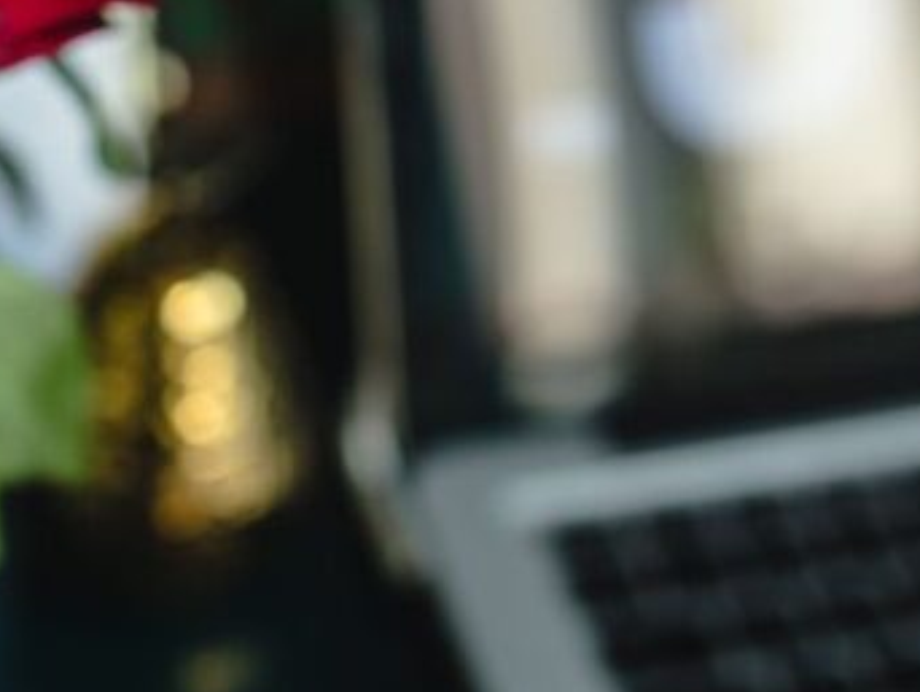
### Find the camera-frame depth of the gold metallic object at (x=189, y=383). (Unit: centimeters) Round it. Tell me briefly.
61 centimetres or so.

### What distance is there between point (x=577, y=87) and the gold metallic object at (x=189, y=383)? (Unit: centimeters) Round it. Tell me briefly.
Close to 10 centimetres.

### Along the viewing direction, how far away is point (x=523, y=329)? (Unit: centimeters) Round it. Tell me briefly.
66 centimetres from the camera.

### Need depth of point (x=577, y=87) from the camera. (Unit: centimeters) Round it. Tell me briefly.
About 66 centimetres from the camera.

